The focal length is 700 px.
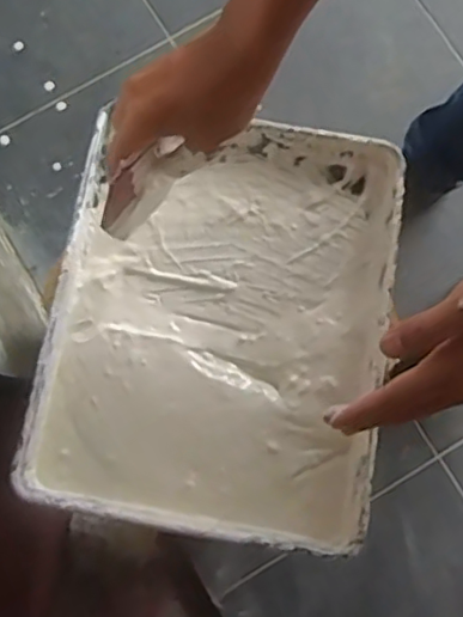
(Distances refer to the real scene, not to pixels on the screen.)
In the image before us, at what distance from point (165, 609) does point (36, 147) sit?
73.1cm

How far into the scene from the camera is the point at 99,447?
0.590 meters

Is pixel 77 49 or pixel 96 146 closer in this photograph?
pixel 96 146

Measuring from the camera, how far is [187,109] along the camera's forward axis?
437mm

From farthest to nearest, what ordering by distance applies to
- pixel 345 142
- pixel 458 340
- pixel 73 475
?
pixel 345 142, pixel 73 475, pixel 458 340

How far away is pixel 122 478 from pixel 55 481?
0.055m

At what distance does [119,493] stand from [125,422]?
0.187 ft

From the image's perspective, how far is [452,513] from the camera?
3.502ft

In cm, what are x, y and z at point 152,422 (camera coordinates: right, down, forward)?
(-6.7, 9.7, 60.3)

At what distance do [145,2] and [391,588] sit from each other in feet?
3.252

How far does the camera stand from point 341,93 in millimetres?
1151

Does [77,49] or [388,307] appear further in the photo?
[77,49]

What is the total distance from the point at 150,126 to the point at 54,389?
257mm

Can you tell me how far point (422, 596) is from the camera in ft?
3.425

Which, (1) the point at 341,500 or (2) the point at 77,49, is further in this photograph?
(2) the point at 77,49

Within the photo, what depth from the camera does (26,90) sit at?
3.661 feet

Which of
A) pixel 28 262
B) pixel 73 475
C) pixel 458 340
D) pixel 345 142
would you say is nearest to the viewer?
pixel 458 340

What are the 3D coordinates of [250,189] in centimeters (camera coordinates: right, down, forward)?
(1.7, -10.9, 64.2)

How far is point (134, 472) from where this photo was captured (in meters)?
0.592

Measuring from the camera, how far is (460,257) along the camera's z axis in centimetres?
114.8

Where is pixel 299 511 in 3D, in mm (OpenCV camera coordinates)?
(55, 164, 586)

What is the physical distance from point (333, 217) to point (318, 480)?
0.754ft

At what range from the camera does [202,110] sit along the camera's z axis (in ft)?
1.438
